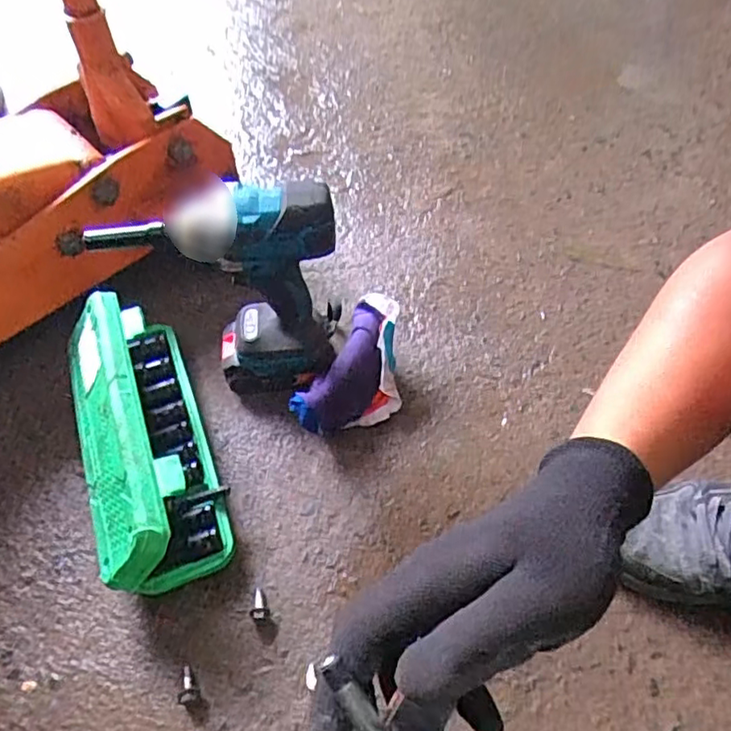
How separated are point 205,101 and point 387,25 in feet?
1.138

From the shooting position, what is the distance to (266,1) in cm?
116.6

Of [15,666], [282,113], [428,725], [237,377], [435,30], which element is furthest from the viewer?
[435,30]

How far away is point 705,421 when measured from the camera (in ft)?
1.095

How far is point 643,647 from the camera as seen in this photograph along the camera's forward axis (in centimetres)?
51.8

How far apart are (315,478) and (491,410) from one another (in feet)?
0.644

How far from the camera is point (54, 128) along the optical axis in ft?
2.290

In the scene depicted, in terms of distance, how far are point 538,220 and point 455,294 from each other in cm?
16.8

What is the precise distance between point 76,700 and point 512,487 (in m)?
0.423

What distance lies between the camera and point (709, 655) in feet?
1.688

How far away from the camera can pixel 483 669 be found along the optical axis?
0.233 m

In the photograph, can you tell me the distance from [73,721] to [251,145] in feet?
2.397

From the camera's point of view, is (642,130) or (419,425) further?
(642,130)

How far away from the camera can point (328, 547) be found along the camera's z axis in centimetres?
57.6

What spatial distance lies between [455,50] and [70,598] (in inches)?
38.71

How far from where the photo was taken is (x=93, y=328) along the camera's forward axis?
0.602 m

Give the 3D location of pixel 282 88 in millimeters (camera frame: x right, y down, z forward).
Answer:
(-130, -433, 970)

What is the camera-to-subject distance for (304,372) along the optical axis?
0.641m

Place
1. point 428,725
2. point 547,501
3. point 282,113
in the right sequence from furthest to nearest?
1. point 282,113
2. point 547,501
3. point 428,725

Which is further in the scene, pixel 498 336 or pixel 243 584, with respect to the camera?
pixel 498 336

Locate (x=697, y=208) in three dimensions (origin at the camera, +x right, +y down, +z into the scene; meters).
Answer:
(0.431, -0.203, 0.805)

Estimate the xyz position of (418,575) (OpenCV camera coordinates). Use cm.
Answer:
(2.2, 8.8, 25.9)

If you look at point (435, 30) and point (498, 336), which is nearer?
point (498, 336)
